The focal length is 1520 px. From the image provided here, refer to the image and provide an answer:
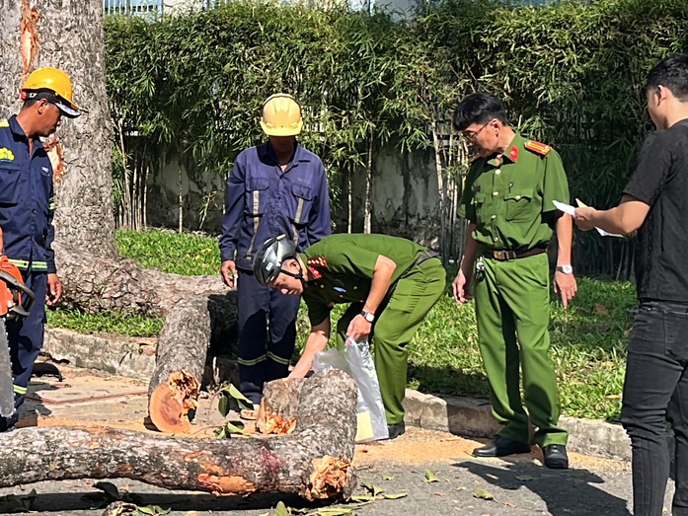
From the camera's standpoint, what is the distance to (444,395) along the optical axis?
29.4 ft

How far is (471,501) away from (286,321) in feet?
5.86

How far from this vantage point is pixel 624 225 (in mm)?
6346

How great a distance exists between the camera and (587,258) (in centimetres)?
1350

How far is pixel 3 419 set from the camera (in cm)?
764

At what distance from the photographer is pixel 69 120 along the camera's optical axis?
11.7 meters

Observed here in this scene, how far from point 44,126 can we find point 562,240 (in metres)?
2.69

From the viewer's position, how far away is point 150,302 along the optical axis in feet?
36.3

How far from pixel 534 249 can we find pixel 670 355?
180cm

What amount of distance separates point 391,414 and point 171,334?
1.34 m

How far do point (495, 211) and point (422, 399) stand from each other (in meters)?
1.38

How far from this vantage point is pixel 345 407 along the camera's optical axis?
23.5ft

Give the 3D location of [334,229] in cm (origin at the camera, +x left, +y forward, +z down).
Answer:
(10, 1471, -28)

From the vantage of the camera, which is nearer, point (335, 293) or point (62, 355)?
point (335, 293)

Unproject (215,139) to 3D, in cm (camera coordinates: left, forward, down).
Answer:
(127, 1502, -117)

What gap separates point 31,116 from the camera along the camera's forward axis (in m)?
7.71

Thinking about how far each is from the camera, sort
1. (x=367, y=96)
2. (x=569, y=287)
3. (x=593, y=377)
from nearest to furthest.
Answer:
(x=569, y=287), (x=593, y=377), (x=367, y=96)

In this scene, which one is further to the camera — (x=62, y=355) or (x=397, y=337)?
(x=62, y=355)

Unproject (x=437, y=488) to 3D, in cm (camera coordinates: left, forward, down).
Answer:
(-42, 736, 108)

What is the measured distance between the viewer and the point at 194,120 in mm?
15299

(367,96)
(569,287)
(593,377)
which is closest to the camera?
(569,287)

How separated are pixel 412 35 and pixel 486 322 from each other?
590 cm
